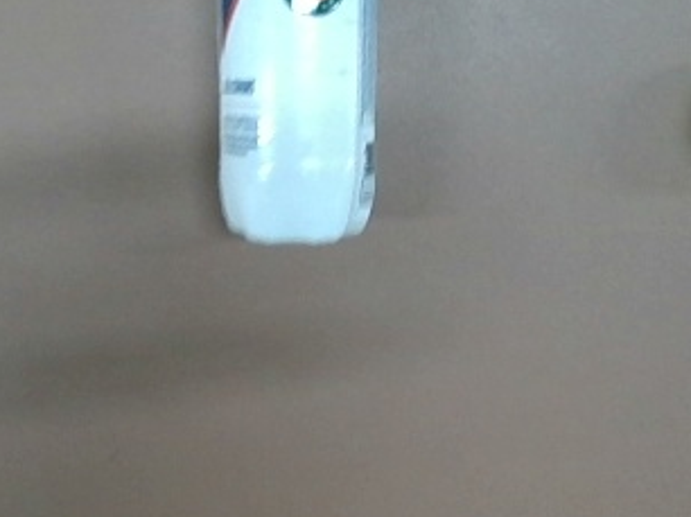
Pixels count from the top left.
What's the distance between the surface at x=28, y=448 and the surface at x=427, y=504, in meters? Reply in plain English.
The surface at x=28, y=448 and the surface at x=427, y=504 sit about 0.233 m from each other.
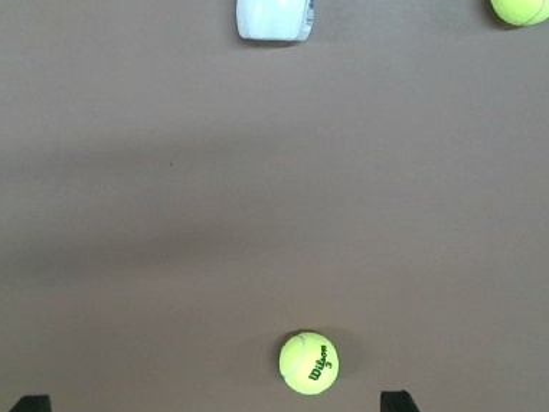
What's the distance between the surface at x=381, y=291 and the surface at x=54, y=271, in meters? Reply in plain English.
The surface at x=381, y=291 and the surface at x=54, y=271 sit about 0.387 m from each other.
